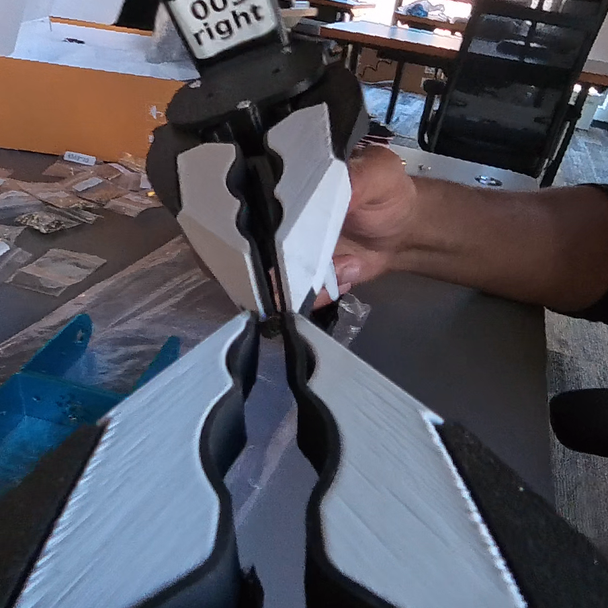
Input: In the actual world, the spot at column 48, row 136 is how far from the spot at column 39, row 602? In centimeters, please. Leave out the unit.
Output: 58.5
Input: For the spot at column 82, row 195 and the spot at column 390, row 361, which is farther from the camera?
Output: spot at column 82, row 195
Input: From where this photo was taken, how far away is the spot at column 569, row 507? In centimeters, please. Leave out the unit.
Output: 125.2
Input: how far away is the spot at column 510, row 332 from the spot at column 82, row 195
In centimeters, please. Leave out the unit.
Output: 37.9
